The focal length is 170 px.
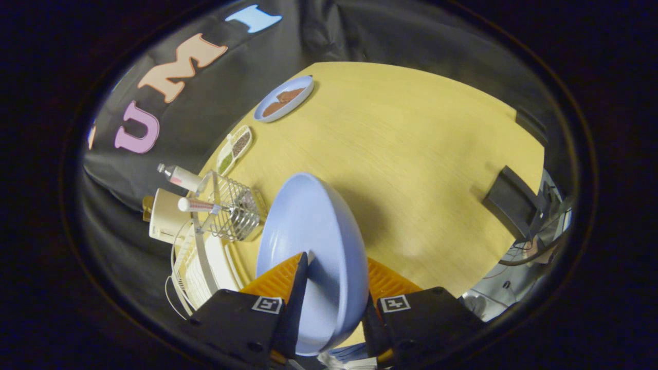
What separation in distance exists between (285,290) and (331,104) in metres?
0.373

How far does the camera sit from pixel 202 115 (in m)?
0.518

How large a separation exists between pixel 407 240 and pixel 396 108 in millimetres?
248

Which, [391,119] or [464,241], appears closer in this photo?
[464,241]

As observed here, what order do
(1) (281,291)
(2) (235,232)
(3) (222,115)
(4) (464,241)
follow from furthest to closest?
(3) (222,115)
(2) (235,232)
(4) (464,241)
(1) (281,291)

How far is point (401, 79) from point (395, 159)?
0.245m

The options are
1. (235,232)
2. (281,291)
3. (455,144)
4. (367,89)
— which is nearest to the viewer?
(281,291)

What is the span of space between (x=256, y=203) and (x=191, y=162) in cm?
77.8

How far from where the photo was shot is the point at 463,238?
14.4 cm

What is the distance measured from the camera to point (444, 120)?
0.204 m

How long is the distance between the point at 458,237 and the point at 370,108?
0.913ft

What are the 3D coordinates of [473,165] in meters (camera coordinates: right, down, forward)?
(0.191, -0.041, 0.166)

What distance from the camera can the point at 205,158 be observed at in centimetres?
71.0

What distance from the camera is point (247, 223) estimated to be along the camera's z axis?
9.28 inches

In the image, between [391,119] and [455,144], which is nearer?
[455,144]

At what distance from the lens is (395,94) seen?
0.854 feet

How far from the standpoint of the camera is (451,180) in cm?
17.6

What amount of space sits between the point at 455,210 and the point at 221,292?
0.777 feet

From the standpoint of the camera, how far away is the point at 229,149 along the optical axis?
43.8 cm

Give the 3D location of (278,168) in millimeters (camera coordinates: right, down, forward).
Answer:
(-105, -51, 313)

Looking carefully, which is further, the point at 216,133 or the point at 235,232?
the point at 216,133

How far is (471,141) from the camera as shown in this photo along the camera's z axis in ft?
0.573

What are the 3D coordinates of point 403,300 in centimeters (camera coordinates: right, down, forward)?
(3.7, 6.4, 6.3)
